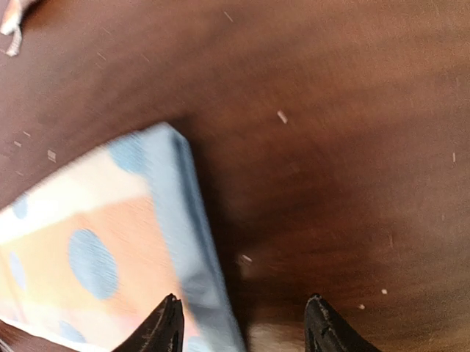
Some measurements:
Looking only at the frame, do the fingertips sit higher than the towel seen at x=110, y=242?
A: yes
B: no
B: no
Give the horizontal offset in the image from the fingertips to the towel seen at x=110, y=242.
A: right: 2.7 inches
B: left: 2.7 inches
B: left: 2.7 inches
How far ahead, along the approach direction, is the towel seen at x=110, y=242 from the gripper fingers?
1.1 inches
